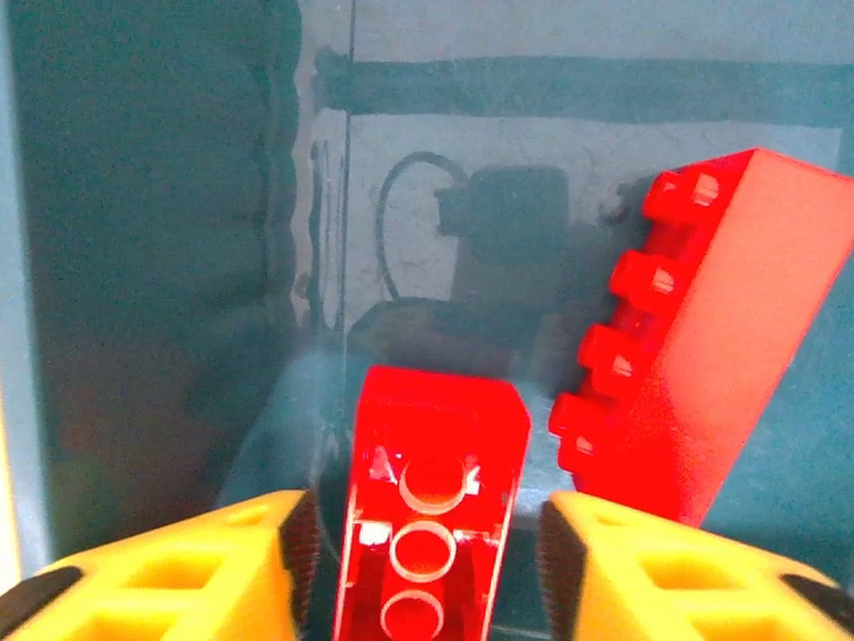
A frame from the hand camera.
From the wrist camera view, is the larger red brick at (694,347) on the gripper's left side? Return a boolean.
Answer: False
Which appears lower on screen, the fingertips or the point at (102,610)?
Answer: The point at (102,610)
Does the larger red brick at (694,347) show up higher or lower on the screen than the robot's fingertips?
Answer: Higher
